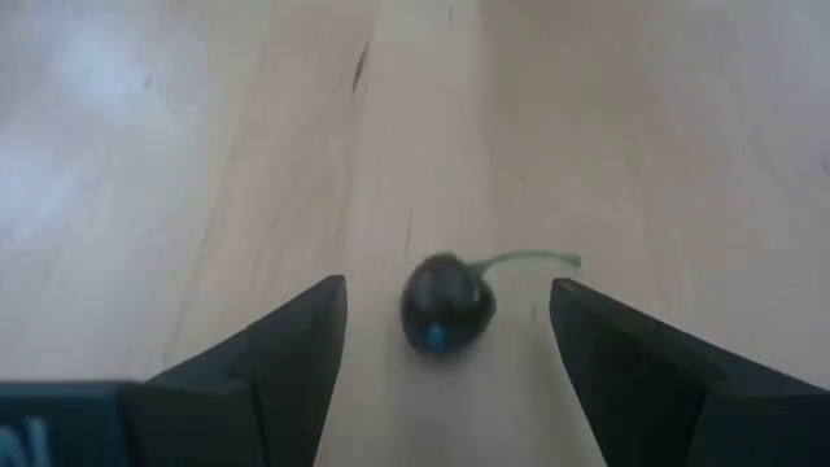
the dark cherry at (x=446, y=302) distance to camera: 10.9 centimeters
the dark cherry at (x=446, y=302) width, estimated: 2.6 centimeters
